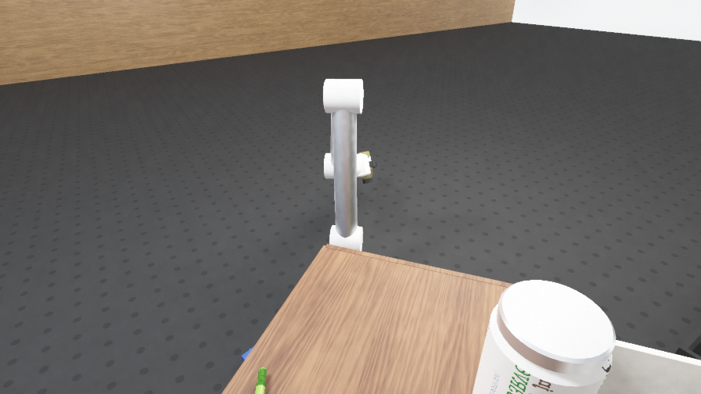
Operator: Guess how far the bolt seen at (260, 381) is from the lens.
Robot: about 346 millimetres
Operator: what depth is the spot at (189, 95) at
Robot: about 2344 millimetres
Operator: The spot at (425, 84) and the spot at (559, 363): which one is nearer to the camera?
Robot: the spot at (559, 363)
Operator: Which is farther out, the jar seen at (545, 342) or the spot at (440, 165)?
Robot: the spot at (440, 165)
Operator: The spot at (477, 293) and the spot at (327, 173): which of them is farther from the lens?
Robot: the spot at (327, 173)
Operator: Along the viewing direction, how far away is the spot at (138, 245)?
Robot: about 1051 millimetres
